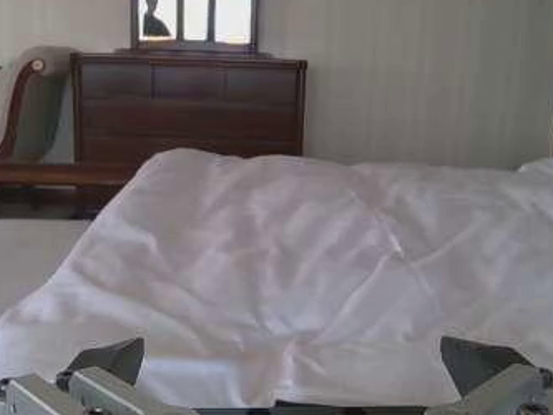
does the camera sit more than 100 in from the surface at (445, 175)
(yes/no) No.
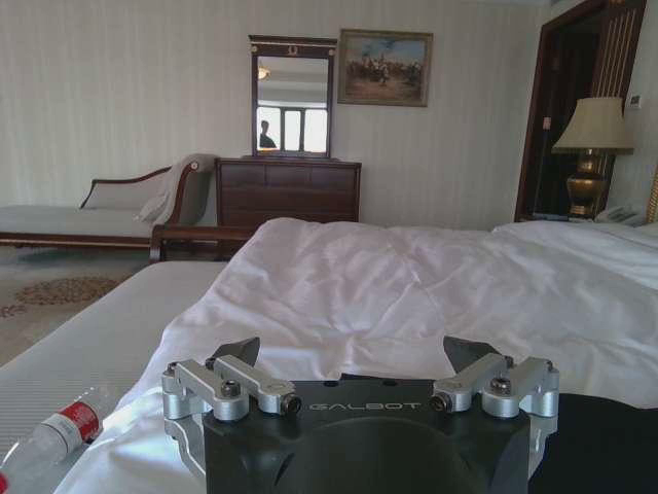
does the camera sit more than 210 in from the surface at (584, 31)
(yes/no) No.
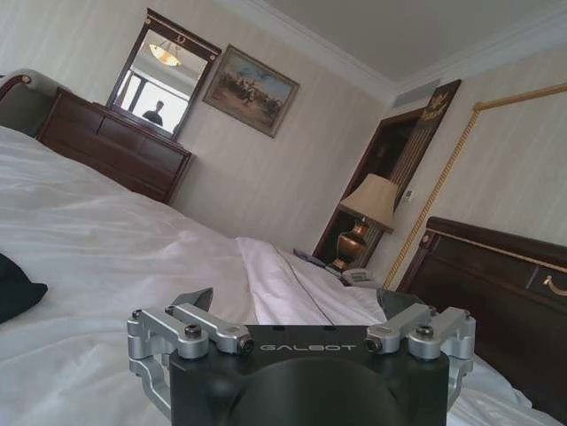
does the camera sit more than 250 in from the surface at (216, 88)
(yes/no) No.
